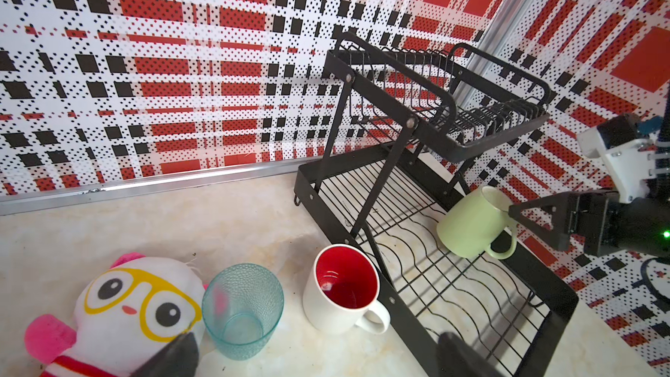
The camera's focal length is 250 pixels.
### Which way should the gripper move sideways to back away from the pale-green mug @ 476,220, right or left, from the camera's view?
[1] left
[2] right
1

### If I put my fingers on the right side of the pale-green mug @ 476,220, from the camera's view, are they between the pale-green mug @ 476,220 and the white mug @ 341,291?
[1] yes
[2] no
2

